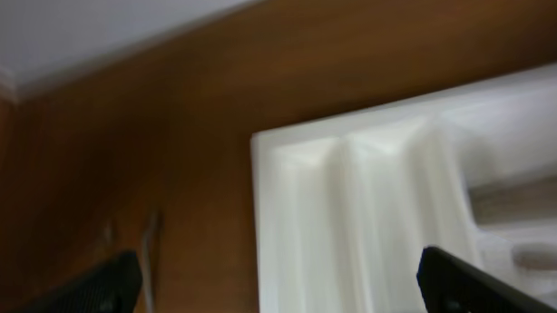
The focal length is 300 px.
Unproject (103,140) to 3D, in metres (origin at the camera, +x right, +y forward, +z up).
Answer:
(-0.286, 0.482, 0.027)

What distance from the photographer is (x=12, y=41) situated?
0.505 m

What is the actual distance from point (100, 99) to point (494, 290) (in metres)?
0.597

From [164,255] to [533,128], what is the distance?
1.369 feet

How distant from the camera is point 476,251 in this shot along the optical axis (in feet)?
0.700

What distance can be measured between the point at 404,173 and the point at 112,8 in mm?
479

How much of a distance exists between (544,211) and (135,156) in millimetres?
484

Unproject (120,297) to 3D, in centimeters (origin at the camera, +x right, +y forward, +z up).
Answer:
(-4.5, 8.4, -4.0)

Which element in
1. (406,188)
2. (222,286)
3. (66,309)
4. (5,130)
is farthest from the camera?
(5,130)

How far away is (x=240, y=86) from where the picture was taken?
1.343 feet

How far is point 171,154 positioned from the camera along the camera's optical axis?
418 mm

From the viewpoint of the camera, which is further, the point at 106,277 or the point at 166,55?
the point at 166,55

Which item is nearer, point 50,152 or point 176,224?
point 176,224

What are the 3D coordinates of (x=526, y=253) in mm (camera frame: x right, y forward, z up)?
(203, 235, -79)

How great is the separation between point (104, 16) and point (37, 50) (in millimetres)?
170

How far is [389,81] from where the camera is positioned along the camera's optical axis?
33.0 centimetres

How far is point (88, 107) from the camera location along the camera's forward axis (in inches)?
20.66

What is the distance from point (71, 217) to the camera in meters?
0.456

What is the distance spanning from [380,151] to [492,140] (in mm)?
100

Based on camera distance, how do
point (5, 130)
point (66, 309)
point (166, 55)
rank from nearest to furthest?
1. point (66, 309)
2. point (166, 55)
3. point (5, 130)

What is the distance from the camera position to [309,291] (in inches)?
11.46

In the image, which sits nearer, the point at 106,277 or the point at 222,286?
the point at 106,277

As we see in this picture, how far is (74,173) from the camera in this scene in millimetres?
485
